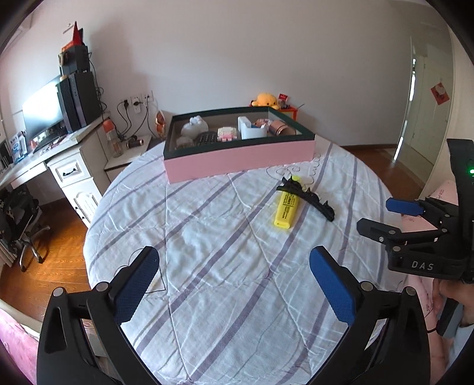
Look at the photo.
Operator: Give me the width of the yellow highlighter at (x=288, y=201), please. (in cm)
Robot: 2.4 centimeters
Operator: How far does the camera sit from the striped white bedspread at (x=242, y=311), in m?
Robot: 0.143 meters
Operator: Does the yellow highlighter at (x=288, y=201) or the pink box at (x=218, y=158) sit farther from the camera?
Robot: the pink box
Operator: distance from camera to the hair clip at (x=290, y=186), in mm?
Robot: 249 millimeters
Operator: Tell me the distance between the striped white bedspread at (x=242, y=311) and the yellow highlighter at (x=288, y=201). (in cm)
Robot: 15.5 centimeters
